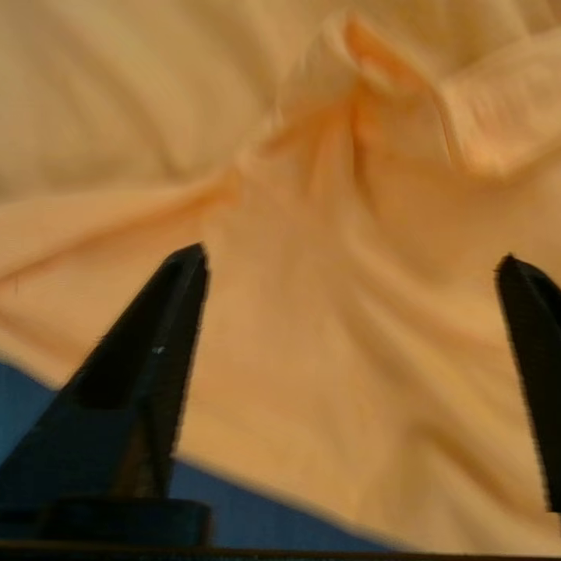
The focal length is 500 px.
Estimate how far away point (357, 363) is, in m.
0.184
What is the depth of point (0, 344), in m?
0.212
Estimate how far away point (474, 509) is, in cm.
17.5
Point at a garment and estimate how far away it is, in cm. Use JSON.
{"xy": [534, 139], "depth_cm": 15.9}
